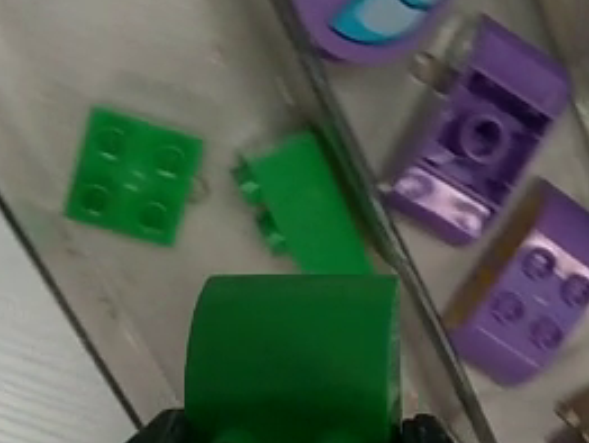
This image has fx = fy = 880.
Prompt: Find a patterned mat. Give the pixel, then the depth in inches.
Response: Not in the image

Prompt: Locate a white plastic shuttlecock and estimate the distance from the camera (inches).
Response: No white plastic shuttlecock visible

